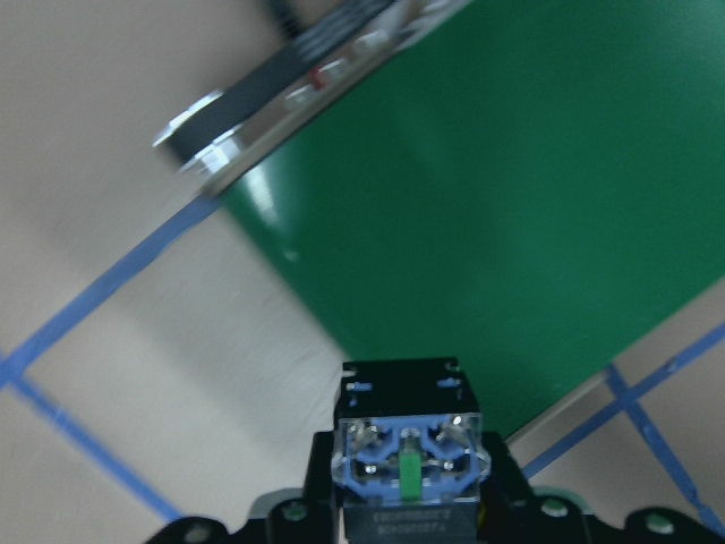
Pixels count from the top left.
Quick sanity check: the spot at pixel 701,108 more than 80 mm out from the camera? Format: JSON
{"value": true}
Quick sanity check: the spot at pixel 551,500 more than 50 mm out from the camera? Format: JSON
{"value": true}
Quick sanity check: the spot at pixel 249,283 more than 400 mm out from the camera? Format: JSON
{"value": false}
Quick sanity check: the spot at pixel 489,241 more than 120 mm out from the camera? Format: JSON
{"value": true}
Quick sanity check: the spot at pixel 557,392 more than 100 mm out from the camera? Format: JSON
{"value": true}
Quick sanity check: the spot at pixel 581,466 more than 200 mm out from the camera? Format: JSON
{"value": true}
